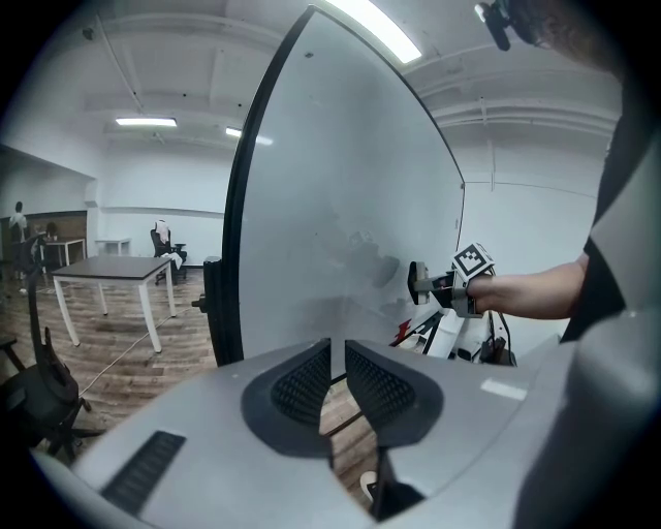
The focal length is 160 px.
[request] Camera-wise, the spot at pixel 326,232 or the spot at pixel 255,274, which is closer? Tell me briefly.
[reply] The spot at pixel 255,274, by the look of it.
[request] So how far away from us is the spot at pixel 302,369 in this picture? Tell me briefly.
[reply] About 7.4 centimeters from the camera.
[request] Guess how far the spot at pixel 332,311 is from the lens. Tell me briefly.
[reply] The camera is 29.9 centimeters from the spot at pixel 332,311.
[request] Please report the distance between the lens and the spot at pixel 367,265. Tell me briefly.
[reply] Close to 33.5 centimeters.
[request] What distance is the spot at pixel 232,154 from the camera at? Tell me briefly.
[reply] About 286.4 centimeters from the camera.
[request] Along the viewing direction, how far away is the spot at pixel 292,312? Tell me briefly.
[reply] About 24.4 centimeters from the camera.
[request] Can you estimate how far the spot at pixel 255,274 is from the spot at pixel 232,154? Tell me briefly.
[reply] Looks like 436.1 centimeters.
